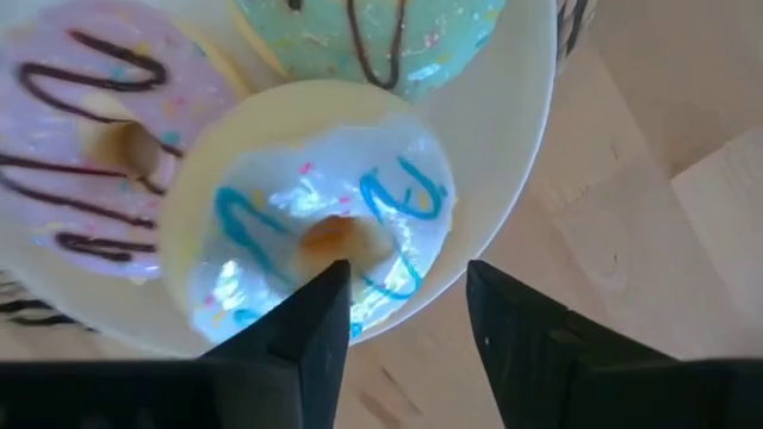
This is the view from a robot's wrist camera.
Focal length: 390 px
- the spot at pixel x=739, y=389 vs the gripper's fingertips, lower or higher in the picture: lower
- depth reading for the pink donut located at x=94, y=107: 10.4 centimeters
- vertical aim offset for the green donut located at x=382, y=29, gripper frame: 6.5 centimeters up
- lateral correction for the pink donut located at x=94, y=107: left
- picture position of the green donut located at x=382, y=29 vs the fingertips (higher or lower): higher
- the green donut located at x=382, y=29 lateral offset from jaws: 1.0 centimeters to the left
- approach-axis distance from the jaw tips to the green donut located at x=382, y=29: 1.2 centimeters
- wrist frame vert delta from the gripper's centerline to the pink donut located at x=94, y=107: 4.6 centimeters up
